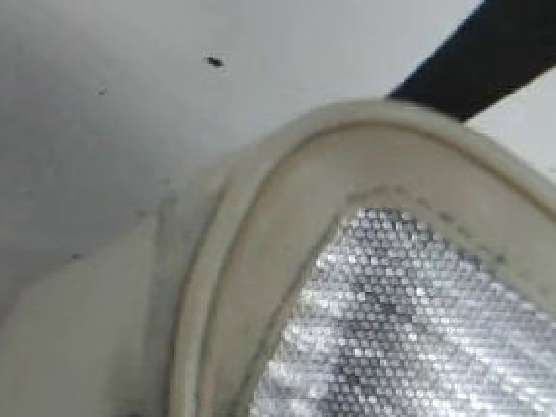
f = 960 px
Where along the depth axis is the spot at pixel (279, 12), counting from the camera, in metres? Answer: 0.278 metres
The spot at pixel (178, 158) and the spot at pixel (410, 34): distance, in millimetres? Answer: 84 millimetres
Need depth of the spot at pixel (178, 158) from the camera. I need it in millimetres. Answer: 260 millimetres
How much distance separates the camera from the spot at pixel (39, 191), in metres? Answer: 0.243 metres
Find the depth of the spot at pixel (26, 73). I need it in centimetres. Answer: 24.5 centimetres
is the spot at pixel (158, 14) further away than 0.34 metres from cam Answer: No
